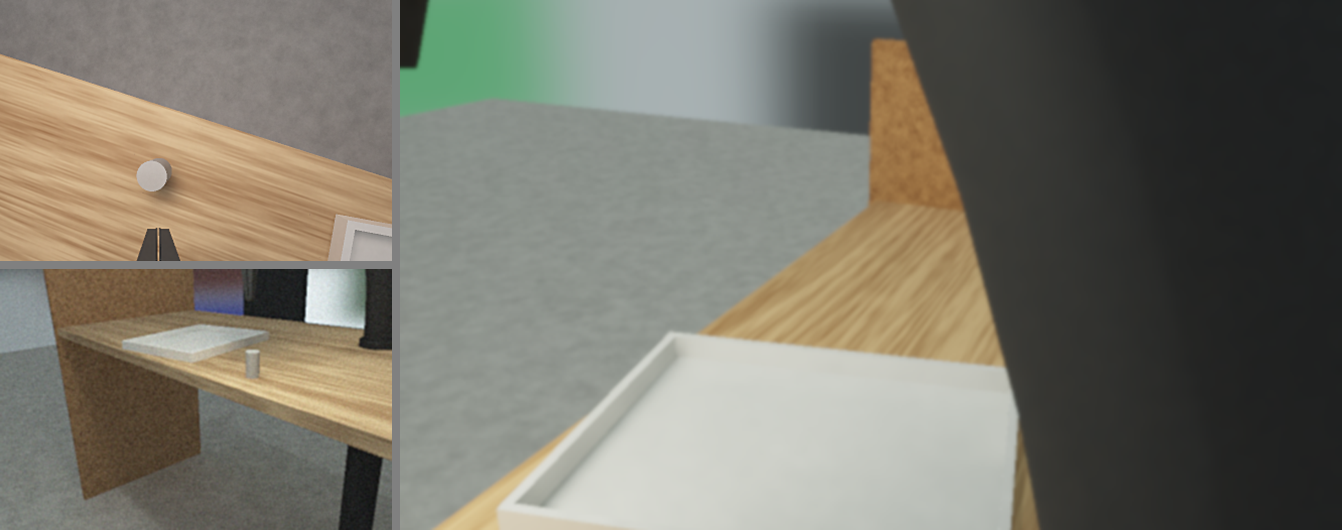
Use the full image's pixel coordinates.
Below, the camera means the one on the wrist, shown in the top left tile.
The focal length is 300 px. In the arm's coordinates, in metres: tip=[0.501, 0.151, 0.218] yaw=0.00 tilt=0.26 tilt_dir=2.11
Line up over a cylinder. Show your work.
Cylinder: at (154, 174)
Going straight down, the gripper lands at: (176, 194)
Offset right in the picture ≈ -0.015 m
Offset up in the picture ≈ 0.024 m
Picture right, in the arm's axes = (cos(yaw), sin(yaw)) = (cos(0.00), sin(0.00)) = (1.000, 0.000)
Picture up, in the arm's axes = (-sin(yaw), cos(yaw)) = (0.000, 1.000)
Move = offset right × picture right + offset up × picture up = -0.015 × (1.000, 0.000) + 0.024 × (0.000, 1.000) = (-0.015, 0.024) m
Target = tip + move = (0.501, 0.151) + (-0.015, 0.024) = (0.486, 0.175) m
Distance to move = √((-0.015)² + 0.024²) = 0.028 m
Lined up to begin with (within 0.02 m)? 0.028 ≥ 0.02, so no
